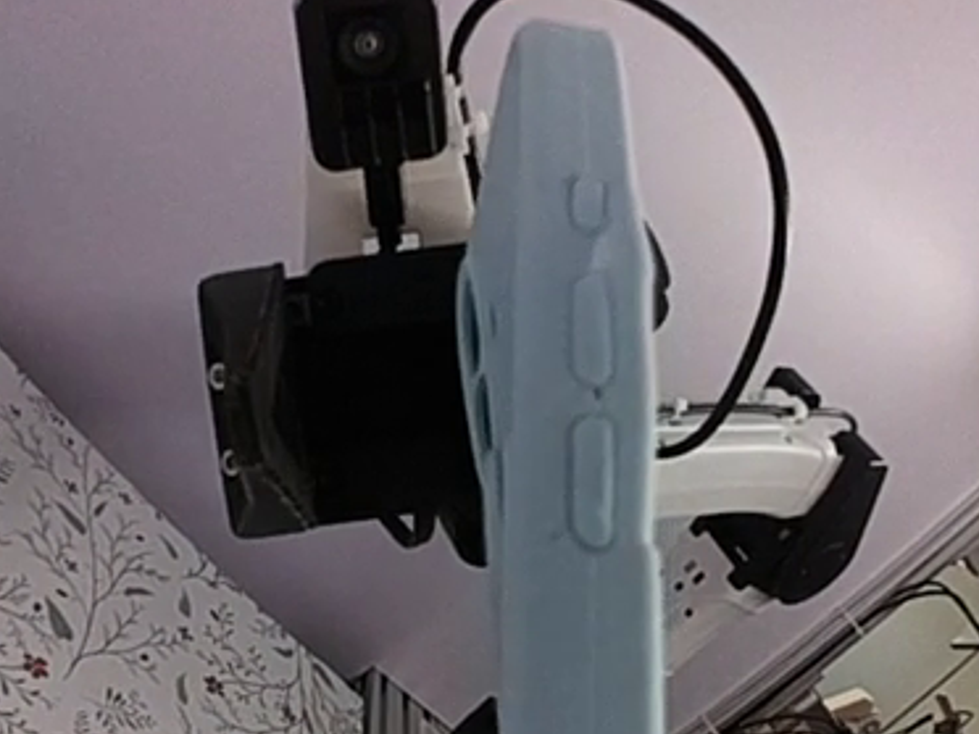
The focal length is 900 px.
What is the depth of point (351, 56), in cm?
19.8
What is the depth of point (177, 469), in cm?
71.8
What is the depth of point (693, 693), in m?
0.896
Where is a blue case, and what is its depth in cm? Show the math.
Location: (556, 285)
Opposite edges: (494, 575), (657, 571)
Size in pixels = sqrt((657 - 494)^2 + (575 - 571)^2) = 163 px
Real size: about 1.3 cm
Depth = focal length * real size / size in pixels = 900 * 1.3 / 163 = 7.2 cm
